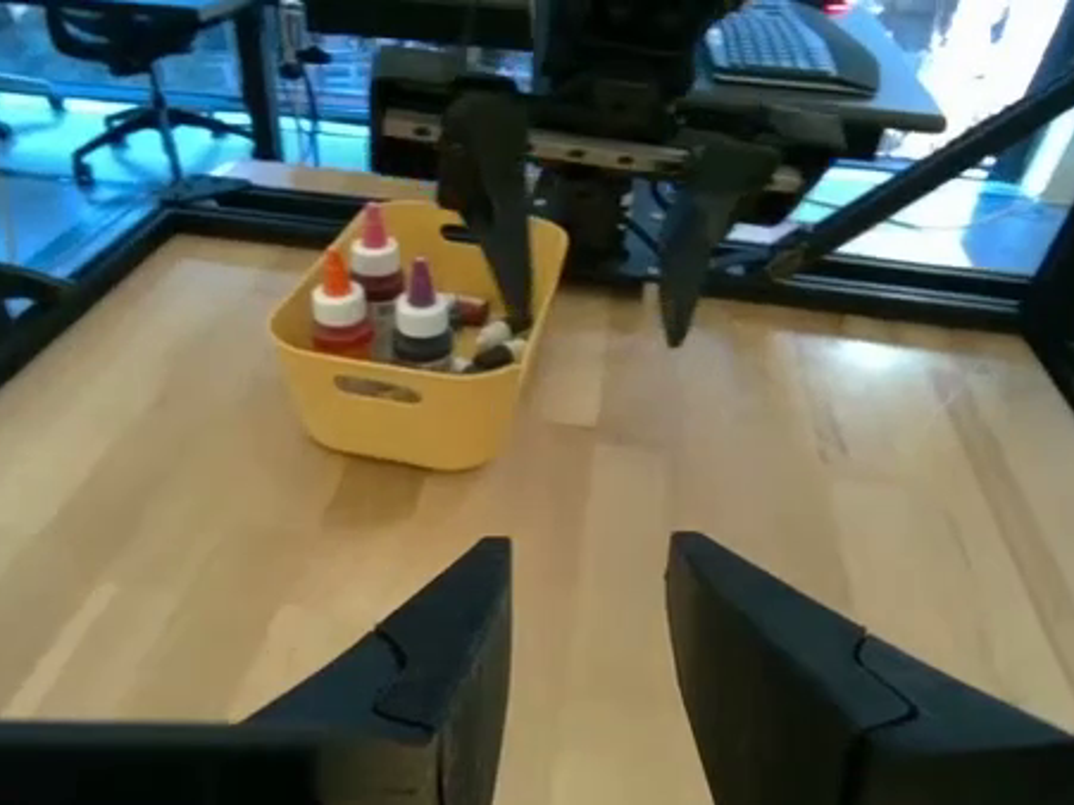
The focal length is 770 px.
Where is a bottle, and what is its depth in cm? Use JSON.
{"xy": [339, 306], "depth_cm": 40.8}
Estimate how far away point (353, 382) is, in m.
0.412
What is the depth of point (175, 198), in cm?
67.4
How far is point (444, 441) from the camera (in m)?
0.425
